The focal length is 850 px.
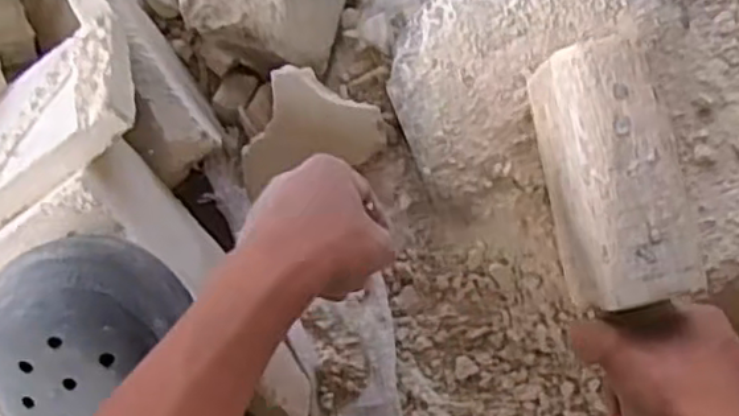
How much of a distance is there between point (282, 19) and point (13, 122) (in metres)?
0.173

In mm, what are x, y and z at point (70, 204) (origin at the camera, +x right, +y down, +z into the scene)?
(-157, -1, 458)

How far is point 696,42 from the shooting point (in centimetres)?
54.7

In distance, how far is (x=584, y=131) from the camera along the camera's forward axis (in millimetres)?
429

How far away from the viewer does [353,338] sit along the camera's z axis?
0.568 m

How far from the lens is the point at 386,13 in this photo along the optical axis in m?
0.602

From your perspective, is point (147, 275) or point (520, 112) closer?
point (147, 275)

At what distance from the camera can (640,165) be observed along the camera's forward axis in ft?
1.387

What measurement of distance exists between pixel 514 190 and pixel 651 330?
13.4 cm

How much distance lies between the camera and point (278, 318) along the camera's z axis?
0.377 metres

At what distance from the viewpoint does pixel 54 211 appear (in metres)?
0.461

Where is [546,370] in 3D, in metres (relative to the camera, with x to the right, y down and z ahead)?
(0.118, 0.108, 0.555)

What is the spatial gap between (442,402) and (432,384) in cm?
1.3

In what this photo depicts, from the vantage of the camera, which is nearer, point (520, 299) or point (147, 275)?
point (147, 275)

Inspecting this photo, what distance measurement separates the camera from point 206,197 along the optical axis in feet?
1.939

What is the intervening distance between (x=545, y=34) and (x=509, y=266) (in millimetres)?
147

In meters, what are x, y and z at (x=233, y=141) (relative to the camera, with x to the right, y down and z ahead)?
(-0.094, -0.045, 0.604)

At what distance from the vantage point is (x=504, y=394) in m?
0.557

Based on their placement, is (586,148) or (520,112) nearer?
(586,148)

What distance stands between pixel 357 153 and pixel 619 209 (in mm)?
197

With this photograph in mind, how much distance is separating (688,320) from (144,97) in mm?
341
